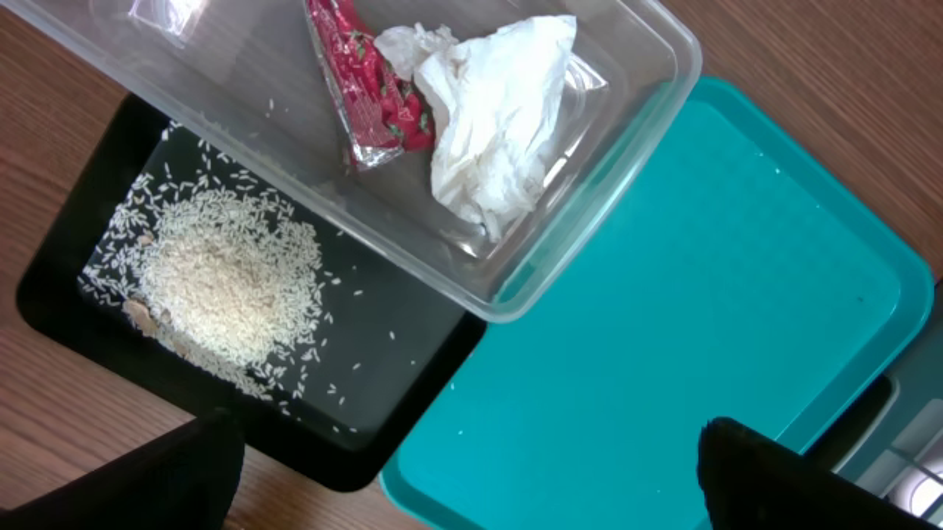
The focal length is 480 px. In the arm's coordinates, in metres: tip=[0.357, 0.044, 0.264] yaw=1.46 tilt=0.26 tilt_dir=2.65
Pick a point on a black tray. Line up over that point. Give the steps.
Black tray: at (342, 458)
Going straight down, the gripper lands at: (436, 236)
Offset right in the image ≈ -0.077 m
Offset up in the image ≈ -0.182 m
Image right, in the arm's axes = (cos(yaw), sin(yaw)) = (cos(1.46), sin(1.46)) = (0.111, 0.994)
Image up, in the arm's axes = (-sin(yaw), cos(yaw)) = (-0.994, 0.111)
Move = offset right × image right + offset up × image up = -0.077 × (0.111, 0.994) + (-0.182) × (-0.994, 0.111) = (0.172, -0.097) m
New position = tip + move = (0.357, 0.044) + (0.172, -0.097) = (0.529, -0.053) m
Length of the move = √(0.172² + (-0.097)²) = 0.197 m
Lined up before the move (within 0.02 m)? 0.197 ≥ 0.02, so no
